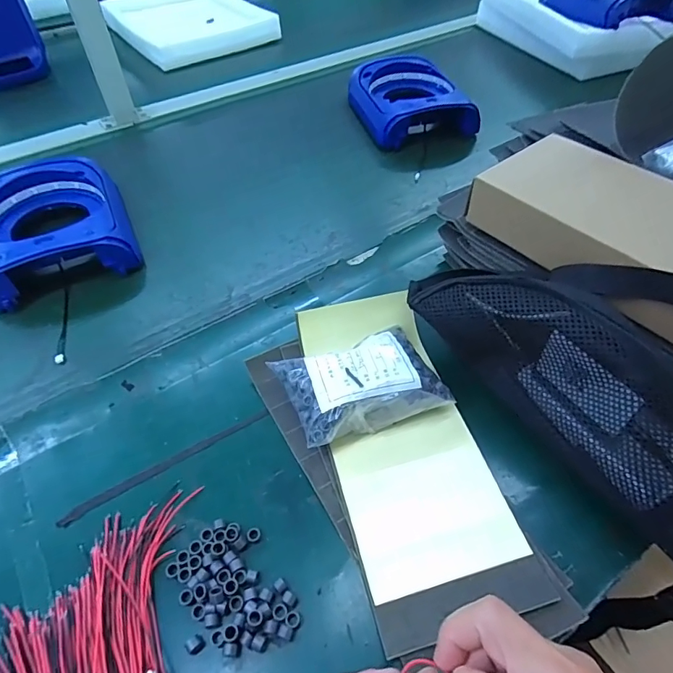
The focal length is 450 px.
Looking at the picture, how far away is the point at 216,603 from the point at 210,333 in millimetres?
258

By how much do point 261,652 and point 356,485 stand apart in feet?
0.424

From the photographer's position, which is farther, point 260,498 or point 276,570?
point 260,498

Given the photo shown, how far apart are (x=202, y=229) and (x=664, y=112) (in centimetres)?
54.3

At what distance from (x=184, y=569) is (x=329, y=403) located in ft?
0.528

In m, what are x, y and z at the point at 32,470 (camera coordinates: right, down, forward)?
(-0.262, 0.116, 0.388)

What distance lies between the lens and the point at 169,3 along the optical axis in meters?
0.999

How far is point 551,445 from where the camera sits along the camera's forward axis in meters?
0.364

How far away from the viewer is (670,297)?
346mm

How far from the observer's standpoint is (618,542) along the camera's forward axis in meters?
0.334

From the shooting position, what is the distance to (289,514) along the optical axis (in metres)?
0.360

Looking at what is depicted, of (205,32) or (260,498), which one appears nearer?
(260,498)

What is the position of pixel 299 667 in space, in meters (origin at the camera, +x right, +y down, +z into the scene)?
(-0.025, 0.219, 0.298)

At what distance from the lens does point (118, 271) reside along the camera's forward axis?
0.532 meters

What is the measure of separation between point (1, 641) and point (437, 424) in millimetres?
354

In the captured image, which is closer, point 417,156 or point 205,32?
point 417,156

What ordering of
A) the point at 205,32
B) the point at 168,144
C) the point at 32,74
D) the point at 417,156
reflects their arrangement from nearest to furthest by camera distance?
the point at 417,156
the point at 168,144
the point at 32,74
the point at 205,32

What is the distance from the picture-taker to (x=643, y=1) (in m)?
0.805

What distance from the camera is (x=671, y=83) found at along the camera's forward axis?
0.446 metres

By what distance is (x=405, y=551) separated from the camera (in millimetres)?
339

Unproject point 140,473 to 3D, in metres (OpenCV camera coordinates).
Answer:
(-0.168, 0.117, 0.386)

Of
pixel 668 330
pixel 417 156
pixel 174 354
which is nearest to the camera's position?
pixel 668 330

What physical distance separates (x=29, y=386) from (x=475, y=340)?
0.434m
